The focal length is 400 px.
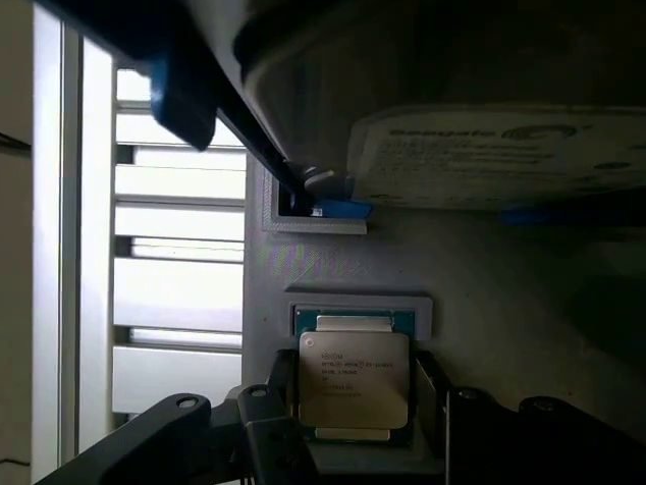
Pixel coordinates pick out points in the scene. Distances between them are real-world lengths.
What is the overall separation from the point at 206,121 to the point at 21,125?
4.126 ft

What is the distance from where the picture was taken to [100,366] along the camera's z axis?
173 mm

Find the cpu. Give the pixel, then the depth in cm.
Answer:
[353, 377], 14.1 cm

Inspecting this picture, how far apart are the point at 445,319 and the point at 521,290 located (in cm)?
3.2

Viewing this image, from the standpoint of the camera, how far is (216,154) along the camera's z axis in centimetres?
16.7

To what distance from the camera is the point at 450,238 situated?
0.521 feet

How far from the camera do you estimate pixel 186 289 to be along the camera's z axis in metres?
0.171

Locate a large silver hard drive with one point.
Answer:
(475, 151)

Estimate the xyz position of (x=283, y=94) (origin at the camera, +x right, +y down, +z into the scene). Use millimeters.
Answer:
(-4, -14, 38)

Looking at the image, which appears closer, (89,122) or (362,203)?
(362,203)

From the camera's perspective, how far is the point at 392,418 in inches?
5.50

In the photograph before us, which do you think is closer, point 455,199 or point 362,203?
point 455,199

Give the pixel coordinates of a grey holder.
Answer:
(363, 301)

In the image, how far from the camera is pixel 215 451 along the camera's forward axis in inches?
3.78

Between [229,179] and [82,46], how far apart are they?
87mm

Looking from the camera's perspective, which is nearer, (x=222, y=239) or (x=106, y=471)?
(x=106, y=471)

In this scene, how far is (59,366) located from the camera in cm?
17.2

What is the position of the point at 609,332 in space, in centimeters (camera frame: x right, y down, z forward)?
(11.4, 3.6, 15.7)

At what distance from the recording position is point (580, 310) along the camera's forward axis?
0.158 metres
